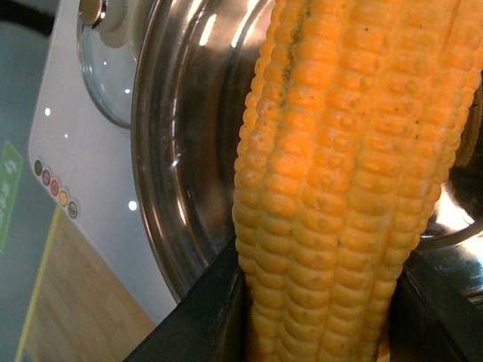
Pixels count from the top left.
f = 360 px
Prompt: With focus locked on the corn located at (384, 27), does the metal knob sit in front of the focus or behind the focus?
Response: behind the focus

Prompt: Should a stitched panorama frame go on the left or right edge to reveal more space on the side of the gripper opposite the metal knob?
Response: right

Prompt: To set a cup down as far from the corn as possible, which side of the image should it go on, left or right?
Response: left

Prompt: With image x growing to the right, if the target is the metal knob and the gripper is at the corn, is the error (target x minus gripper x) positive or negative?
Response: negative

